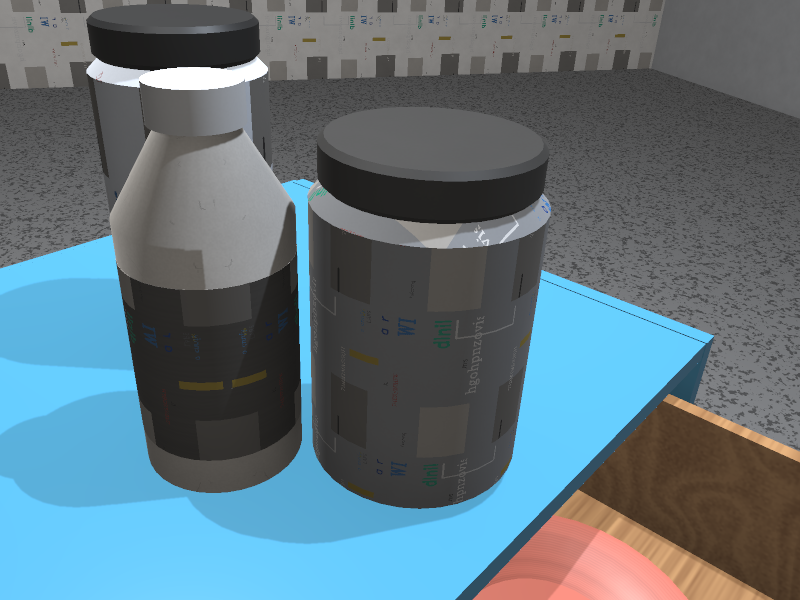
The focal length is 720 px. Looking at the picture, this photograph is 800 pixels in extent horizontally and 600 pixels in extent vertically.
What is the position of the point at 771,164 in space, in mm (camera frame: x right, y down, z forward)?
(1350, -492, 2605)

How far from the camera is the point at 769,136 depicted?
2.937 m

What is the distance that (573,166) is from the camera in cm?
248.4

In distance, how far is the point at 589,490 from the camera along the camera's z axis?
41.8 cm

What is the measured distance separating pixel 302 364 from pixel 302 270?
93 mm

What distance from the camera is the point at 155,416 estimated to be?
0.795 feet

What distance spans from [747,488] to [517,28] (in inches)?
145.75

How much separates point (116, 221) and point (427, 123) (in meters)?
0.100

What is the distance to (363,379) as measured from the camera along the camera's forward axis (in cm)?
22.2

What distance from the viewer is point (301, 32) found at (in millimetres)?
3355

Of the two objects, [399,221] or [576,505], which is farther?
[576,505]

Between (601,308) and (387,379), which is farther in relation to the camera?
(601,308)

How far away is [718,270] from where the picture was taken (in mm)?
1809

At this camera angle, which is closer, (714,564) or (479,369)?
(479,369)

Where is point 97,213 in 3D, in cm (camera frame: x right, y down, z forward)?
(-82.2, -23.5, 194.8)

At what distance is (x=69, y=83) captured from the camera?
10.263 feet

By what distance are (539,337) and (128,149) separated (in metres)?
0.204
